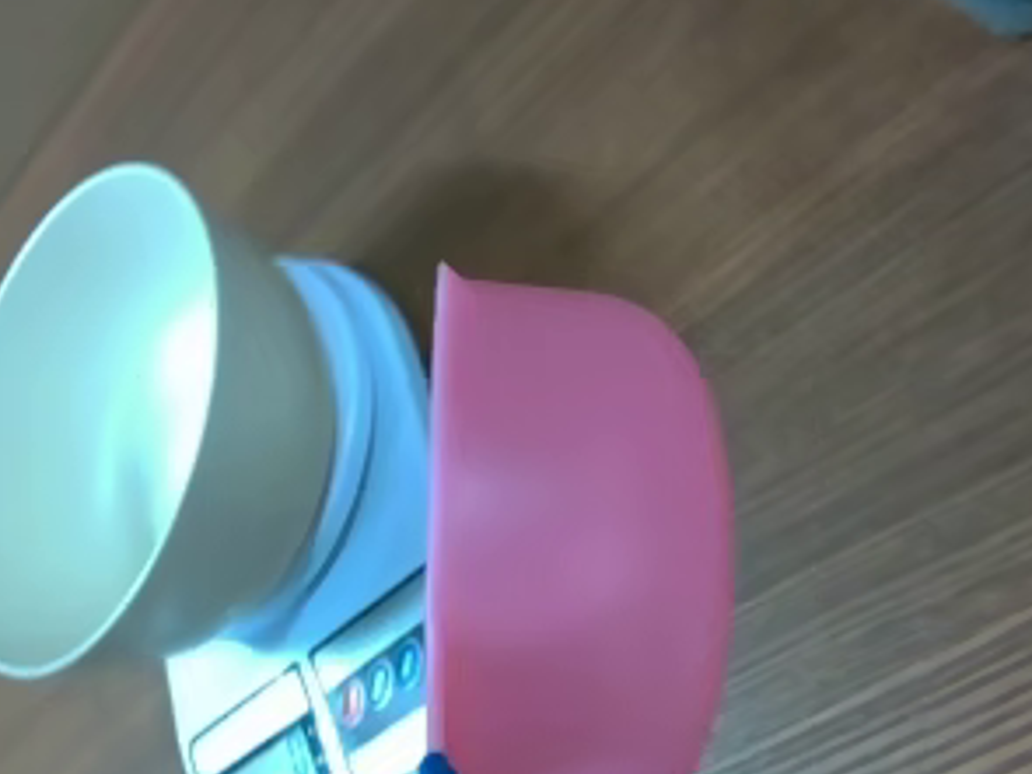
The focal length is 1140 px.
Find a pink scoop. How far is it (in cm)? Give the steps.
Pixel: (582, 488)
Edges: (428, 556), (729, 563)
Apparent size = √((729 − 428)² + (563 − 556)²) = 301 px
True size ≈ 3.4 cm
Depth = focal length × true size / apparent size = 1140 × 3.4 / 301 = 12.9 cm
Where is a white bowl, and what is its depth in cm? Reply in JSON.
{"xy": [145, 404], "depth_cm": 42.8}
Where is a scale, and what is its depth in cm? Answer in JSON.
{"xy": [302, 719], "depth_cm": 38.3}
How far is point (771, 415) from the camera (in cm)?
30.6
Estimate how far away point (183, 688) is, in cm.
42.9
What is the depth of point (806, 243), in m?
0.31
